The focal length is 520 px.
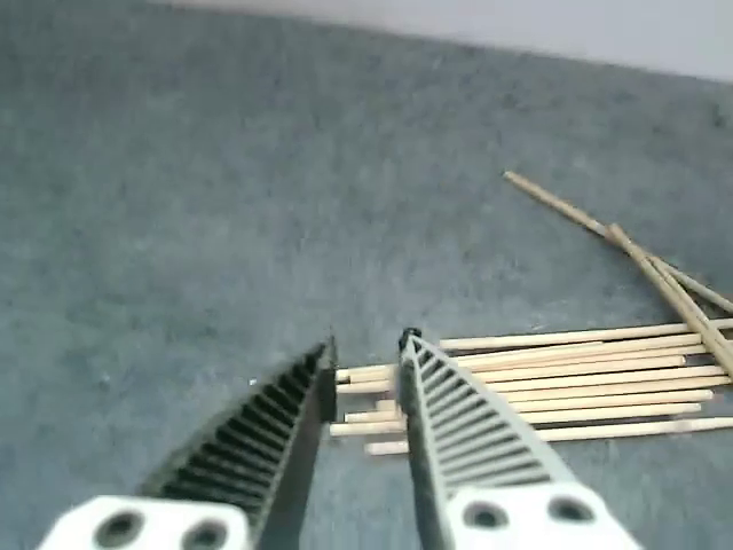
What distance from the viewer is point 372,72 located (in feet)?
1.289

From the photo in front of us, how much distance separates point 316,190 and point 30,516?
0.226 m

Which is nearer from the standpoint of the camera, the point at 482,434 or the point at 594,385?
the point at 482,434

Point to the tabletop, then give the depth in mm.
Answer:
(172,172), 335 mm

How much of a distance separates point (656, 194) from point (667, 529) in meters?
0.213

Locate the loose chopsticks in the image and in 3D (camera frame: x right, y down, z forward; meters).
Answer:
(551,384), at (0.104, 0.062, 0.279)

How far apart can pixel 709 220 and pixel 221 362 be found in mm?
327

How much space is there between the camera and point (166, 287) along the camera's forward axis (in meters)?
0.293

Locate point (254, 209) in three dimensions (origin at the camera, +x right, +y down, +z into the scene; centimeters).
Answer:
(-6.3, -3.7, 32.4)

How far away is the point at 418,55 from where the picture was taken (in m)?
0.408

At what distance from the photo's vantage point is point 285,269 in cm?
30.4

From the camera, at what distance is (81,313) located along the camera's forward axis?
0.283 metres

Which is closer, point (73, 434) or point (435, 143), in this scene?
point (73, 434)

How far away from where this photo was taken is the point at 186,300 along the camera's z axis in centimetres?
29.0

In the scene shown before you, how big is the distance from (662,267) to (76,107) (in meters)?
0.398

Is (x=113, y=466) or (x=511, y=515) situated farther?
(x=113, y=466)

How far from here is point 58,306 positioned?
0.284 meters

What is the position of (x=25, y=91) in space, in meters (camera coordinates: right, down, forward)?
(-0.231, -0.124, 0.364)

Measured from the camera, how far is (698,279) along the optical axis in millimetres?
324
